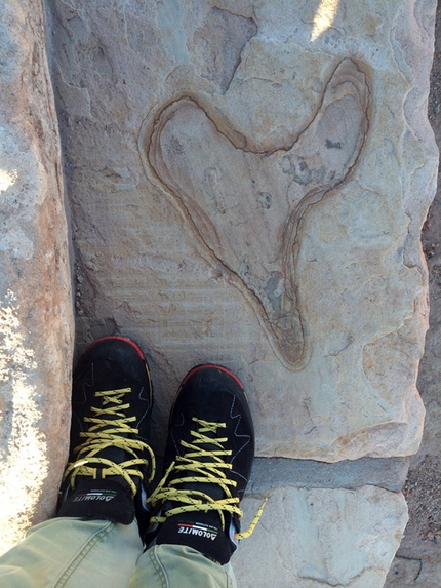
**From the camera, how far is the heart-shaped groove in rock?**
roughly 1.077 metres

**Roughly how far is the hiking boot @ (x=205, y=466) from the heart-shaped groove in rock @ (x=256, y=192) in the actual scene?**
roughly 0.365 metres

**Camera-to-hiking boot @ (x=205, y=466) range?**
roughly 1.089 metres

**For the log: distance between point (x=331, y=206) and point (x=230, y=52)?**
roughly 0.233 metres

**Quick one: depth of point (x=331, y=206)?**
roughly 1.072 metres

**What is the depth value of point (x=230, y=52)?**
roughly 1.044 metres

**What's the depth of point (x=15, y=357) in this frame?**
roughly 0.911 metres

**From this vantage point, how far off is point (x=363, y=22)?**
roughly 1.040 metres

